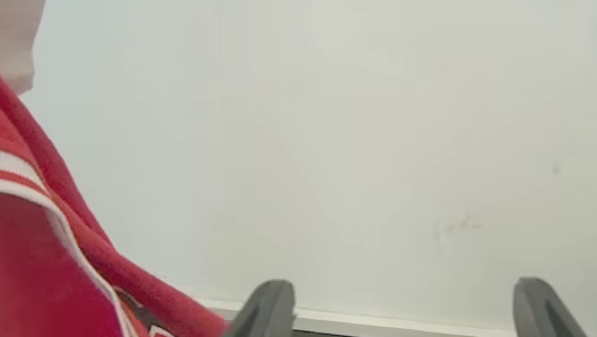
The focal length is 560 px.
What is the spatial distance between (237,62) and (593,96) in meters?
0.330

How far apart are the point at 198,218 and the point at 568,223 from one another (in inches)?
16.57

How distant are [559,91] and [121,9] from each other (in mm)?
421

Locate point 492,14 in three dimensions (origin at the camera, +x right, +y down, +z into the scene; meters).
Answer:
(0.157, -0.126, 0.453)

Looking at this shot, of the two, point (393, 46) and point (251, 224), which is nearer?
point (393, 46)

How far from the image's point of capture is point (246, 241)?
670 millimetres

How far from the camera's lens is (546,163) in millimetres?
476

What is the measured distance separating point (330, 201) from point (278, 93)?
0.119 m

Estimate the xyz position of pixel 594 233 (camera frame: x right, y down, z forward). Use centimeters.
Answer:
(27.9, 5.6, 47.9)

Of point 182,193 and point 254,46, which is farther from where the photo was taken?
point 182,193

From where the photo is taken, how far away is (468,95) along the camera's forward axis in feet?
1.598

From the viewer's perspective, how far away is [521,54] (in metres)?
0.454

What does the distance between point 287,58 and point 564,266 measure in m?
0.335

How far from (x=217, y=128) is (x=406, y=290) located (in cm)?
26.5

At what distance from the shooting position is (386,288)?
2.008ft

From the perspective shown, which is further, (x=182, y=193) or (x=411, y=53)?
(x=182, y=193)

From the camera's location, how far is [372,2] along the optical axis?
0.495 metres

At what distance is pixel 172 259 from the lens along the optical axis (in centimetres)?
73.4

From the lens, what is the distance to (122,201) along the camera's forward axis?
72.4cm

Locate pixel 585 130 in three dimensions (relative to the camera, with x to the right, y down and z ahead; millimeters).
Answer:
(246, -38, 450)

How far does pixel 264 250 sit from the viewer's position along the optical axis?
2.174 feet
